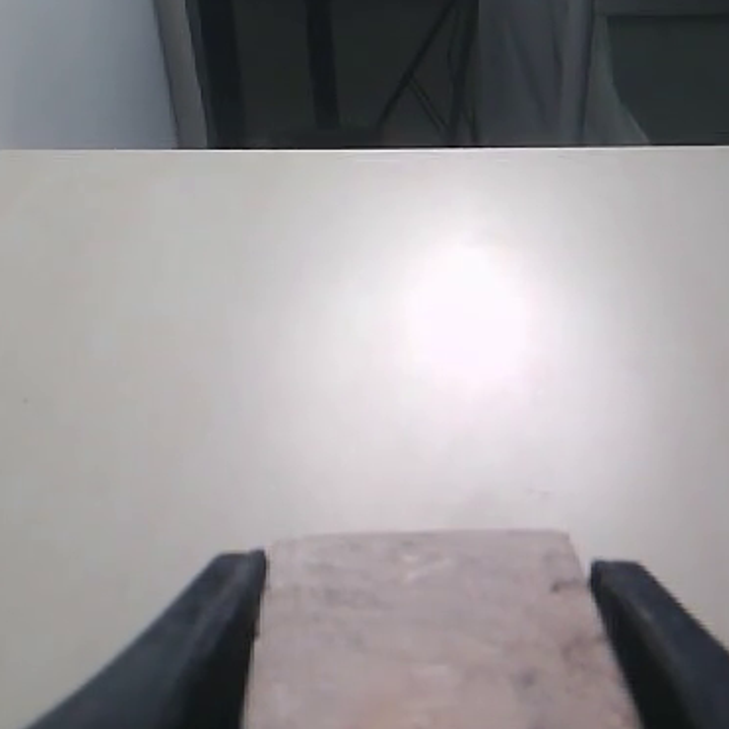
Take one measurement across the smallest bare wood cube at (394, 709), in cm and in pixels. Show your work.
Real span ≈ 3.5 cm
Edges: (247, 709), (633, 709)
Span in the image = 633 - 247 = 386 px
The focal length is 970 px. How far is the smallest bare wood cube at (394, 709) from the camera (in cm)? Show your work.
Distance from the camera = focal length · real span / span in the image = 970 · 3.5 / 386 = 8.8 cm
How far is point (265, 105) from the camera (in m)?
2.563
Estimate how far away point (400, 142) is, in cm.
250.8
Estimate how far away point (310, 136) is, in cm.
240.0
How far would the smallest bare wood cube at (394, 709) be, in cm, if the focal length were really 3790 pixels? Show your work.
Distance from the camera = focal length · real span / span in the image = 3790 · 3.5 / 386 = 34.4 cm
